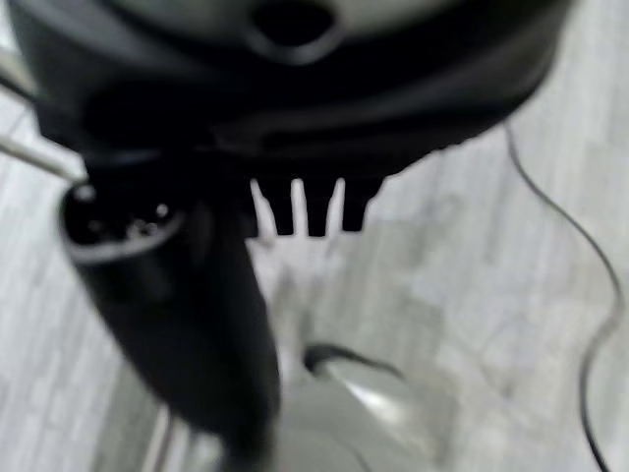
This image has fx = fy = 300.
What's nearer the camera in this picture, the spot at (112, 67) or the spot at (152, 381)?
The spot at (112, 67)
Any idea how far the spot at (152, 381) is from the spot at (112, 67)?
62mm
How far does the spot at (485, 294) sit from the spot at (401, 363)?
209mm
